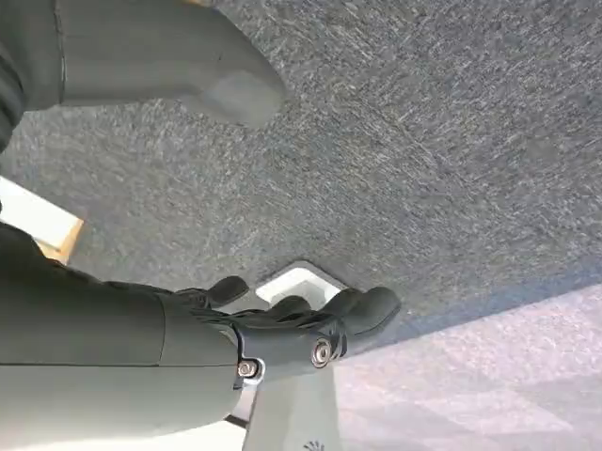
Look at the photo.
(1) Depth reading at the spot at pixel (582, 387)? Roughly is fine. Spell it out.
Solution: one hundred forty-two centimetres
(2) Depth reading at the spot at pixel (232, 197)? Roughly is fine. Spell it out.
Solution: one hundred eight centimetres
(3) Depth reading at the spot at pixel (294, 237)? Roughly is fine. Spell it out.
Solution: one hundred fifteen centimetres
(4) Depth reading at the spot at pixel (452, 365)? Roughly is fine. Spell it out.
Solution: one hundred fifty-one centimetres
